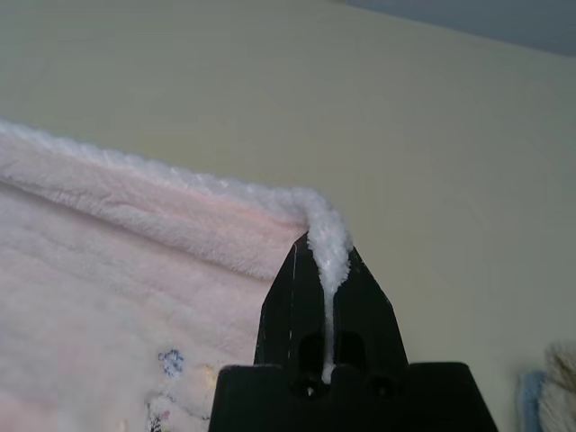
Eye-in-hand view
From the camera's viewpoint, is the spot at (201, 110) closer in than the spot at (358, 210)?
Nope.
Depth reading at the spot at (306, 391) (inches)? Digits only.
2.7
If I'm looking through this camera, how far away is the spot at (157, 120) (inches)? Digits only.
14.3
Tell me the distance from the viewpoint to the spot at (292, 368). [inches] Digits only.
2.8
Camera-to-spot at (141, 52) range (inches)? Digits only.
19.4
